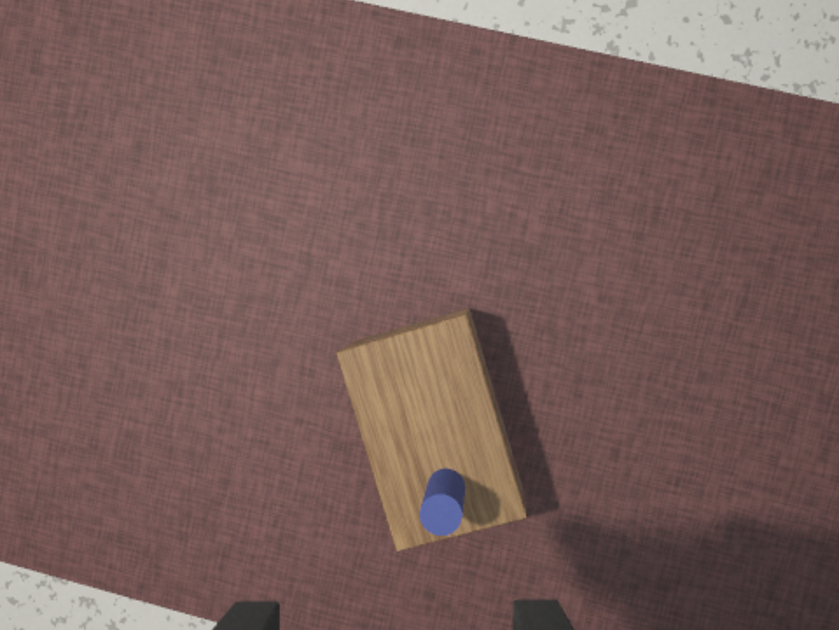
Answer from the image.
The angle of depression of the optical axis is 82°.
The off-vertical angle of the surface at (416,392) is 90°.
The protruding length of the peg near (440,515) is 3.0cm.
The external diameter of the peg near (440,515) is 1.5cm.
